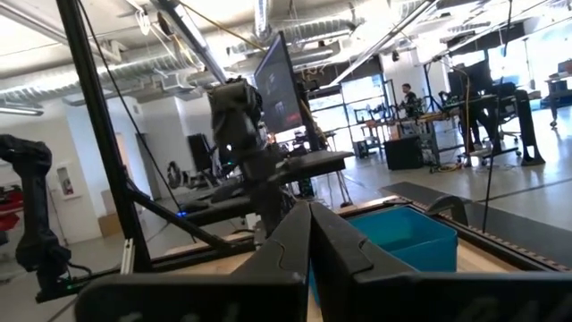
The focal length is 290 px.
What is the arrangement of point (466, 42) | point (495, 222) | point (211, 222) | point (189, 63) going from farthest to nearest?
point (466, 42) > point (189, 63) > point (495, 222) > point (211, 222)

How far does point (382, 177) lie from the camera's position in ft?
15.020

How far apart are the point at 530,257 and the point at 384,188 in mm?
3640

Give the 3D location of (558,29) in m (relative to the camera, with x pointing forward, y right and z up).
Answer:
(4.345, 4.141, 2.024)

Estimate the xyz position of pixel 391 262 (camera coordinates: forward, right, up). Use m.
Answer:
(0.063, 0.024, -0.022)

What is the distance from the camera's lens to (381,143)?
5.342 metres

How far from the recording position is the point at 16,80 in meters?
3.926

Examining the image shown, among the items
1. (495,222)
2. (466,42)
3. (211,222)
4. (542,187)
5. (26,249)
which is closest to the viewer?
(26,249)

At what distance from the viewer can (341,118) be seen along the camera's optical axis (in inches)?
212.26

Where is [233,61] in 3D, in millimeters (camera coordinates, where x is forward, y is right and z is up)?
(4813, -838, 1697)

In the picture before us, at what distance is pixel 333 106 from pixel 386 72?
45.01 inches

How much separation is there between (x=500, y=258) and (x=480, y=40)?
20.056ft

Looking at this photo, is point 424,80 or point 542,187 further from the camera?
point 424,80

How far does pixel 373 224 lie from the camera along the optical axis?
0.663 metres

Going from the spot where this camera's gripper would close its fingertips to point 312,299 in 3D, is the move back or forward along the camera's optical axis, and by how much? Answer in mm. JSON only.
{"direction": "forward", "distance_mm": 382}

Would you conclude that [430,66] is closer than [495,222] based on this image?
No

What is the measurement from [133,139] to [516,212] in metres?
5.364

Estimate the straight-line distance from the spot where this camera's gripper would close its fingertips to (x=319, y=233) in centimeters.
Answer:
2.4

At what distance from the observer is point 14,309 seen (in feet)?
9.400

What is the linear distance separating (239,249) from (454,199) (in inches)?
21.68

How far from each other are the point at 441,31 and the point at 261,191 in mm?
5921

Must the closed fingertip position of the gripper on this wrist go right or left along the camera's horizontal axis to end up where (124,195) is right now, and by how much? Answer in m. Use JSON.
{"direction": "left", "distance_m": 0.417}

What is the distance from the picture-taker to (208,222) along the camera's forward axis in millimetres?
1107

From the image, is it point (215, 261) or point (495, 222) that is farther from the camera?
point (495, 222)

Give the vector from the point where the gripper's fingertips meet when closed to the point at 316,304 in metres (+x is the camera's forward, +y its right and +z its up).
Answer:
(0.362, 0.043, -0.212)

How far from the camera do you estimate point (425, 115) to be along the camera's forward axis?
4510mm

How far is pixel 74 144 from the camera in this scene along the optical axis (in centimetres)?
450.3
